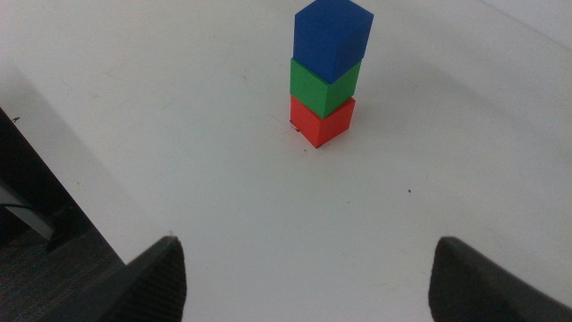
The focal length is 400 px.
To center on the red cube @ [323, 121], the arm must translate right.
The approach depth from the fingertips to the red cube @ [323, 121] is about 0.312 m.
